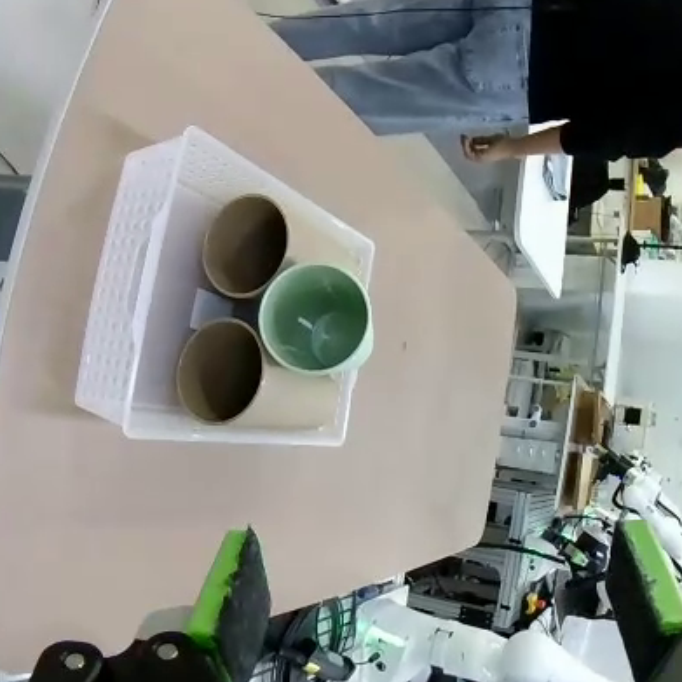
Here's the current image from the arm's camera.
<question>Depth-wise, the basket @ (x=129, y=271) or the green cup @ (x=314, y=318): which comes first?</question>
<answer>The basket.</answer>
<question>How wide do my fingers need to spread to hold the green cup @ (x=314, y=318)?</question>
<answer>8.7 centimetres.</answer>
